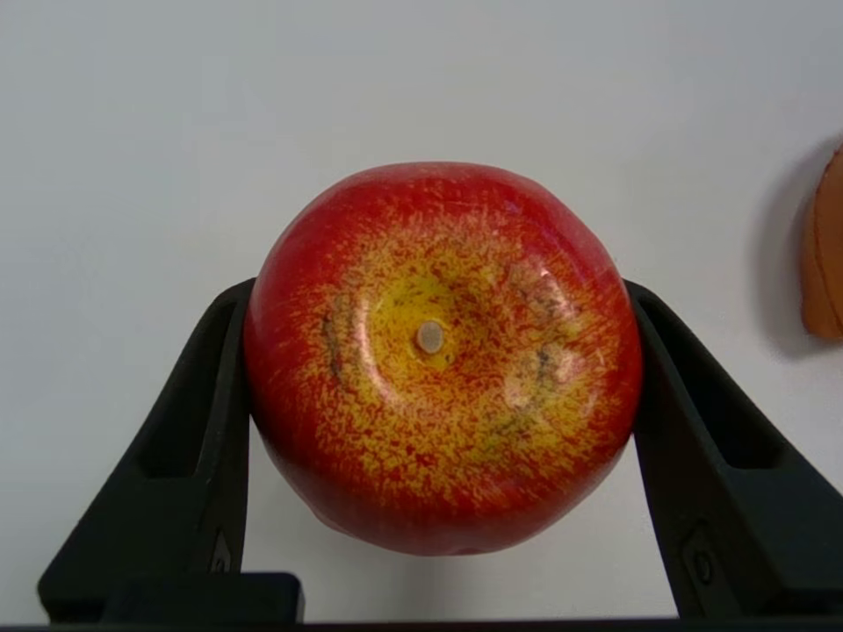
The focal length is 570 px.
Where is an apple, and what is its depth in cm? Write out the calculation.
Pixel: (444, 352)
Endpoints: (247, 374), (638, 341)
Size in the image = √((638 - 247)² + (374 - 341)²) = 392 px
Physical size ≈ 6.3 cm
Distance = focal length · physical size / size in the image = 570 · 6.3 / 392 = 9.2 cm
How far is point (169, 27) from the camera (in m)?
0.253
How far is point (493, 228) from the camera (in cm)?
8.7
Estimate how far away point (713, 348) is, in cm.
19.0
